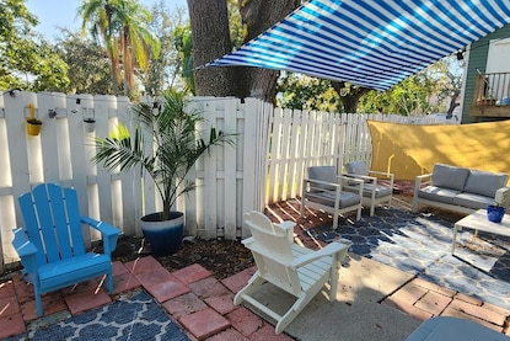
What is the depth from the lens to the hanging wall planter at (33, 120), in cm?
296.7
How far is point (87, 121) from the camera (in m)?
3.38
